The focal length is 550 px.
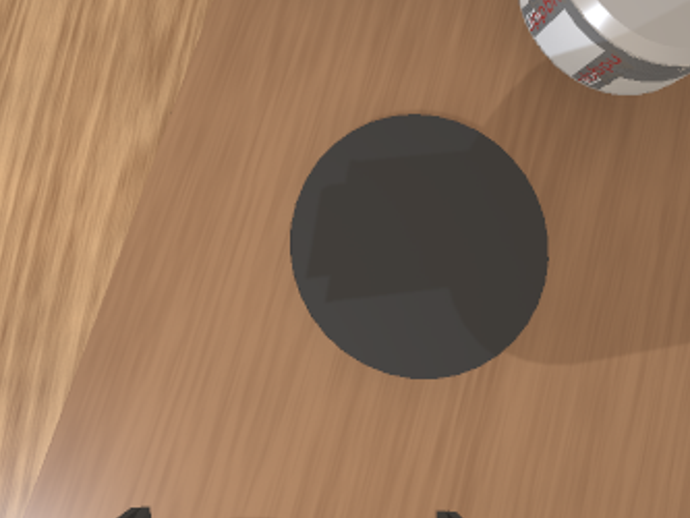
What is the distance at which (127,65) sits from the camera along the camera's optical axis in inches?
7.59

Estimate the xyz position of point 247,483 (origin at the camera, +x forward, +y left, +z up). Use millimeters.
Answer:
(184, 33, -75)

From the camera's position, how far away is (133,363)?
18.2cm

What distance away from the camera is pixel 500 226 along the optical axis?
0.672 feet

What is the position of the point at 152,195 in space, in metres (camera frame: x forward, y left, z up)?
(0.188, 0.067, 0.022)

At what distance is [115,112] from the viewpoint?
0.19m

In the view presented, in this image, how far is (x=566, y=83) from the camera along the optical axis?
22.1 centimetres

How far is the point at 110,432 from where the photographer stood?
17.8 cm

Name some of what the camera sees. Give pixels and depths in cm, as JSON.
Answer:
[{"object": "coaster", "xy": [419, 247], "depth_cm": 19.9}]

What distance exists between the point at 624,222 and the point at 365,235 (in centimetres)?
10.5

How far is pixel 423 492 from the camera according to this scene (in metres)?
0.19

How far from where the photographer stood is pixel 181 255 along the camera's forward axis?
0.616 ft
